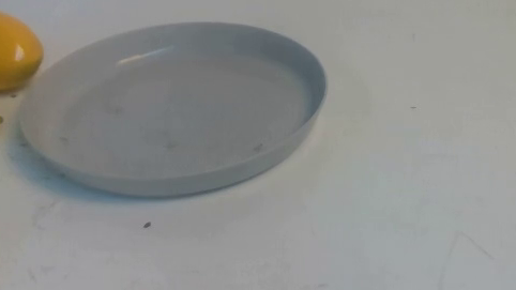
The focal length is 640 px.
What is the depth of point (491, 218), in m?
0.348
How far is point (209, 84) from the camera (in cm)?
45.5
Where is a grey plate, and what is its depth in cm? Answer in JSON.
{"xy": [303, 108], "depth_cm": 42.9}
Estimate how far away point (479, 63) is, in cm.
47.9
